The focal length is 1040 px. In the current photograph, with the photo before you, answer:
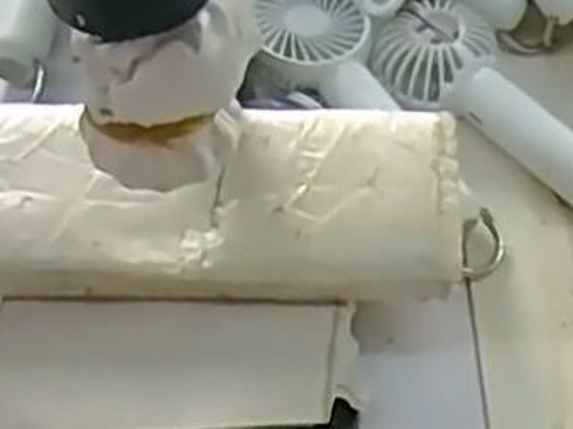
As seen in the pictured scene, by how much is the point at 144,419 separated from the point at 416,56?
20.4 cm

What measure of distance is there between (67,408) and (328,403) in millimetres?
87

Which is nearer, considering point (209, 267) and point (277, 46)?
point (209, 267)

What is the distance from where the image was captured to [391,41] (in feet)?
1.54

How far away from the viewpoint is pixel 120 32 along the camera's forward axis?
28.5 cm

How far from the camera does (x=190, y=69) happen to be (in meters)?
0.29

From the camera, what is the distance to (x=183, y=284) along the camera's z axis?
37.4cm

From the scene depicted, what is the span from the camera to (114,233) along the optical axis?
1.259 ft

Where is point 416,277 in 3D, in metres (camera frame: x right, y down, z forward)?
(0.046, 0.022, 0.369)

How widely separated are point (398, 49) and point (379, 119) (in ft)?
0.25

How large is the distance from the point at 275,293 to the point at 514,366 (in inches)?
3.88

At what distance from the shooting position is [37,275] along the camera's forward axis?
0.38 meters

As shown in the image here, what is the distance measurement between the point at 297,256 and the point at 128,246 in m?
0.06

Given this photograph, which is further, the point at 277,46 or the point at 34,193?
the point at 277,46

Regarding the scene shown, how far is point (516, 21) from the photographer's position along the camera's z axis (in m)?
0.49

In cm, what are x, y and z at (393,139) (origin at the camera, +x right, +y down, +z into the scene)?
(4.1, -2.9, 39.7)

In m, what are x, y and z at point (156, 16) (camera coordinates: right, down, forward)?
(-0.034, -0.053, 0.286)

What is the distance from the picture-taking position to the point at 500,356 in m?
0.40

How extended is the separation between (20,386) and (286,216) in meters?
0.11

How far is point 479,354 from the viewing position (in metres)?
0.40
